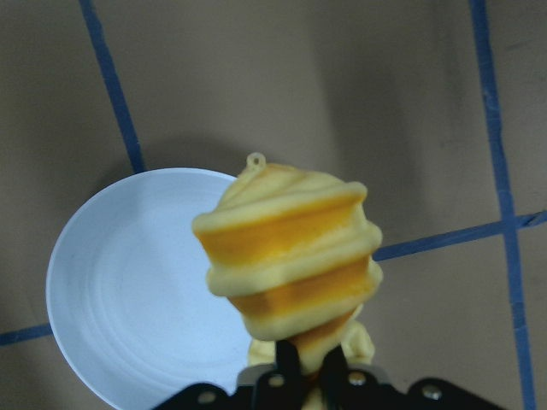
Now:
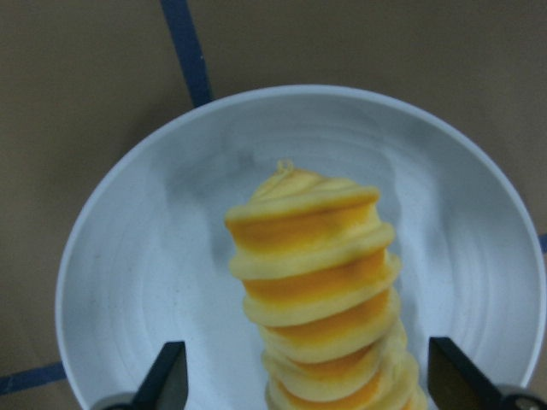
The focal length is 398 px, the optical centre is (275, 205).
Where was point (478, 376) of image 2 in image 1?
on the gripper
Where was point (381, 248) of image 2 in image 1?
moved
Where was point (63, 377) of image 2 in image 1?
[51, 334]
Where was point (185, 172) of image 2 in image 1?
[126, 209]
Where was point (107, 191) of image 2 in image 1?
[78, 219]
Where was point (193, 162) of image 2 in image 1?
[131, 203]
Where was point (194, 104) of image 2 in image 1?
[134, 168]
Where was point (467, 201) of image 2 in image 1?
hidden
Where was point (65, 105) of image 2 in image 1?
[59, 166]
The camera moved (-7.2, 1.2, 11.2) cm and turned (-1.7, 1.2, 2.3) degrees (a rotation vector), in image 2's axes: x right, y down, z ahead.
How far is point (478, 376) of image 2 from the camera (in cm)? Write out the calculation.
Same point in image 1: it moves with the camera, so can't triangulate
Depth ≈ 11.5 cm
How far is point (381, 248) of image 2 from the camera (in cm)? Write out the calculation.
Same point in image 1: it moved, so can't triangulate
Depth ≈ 14.3 cm
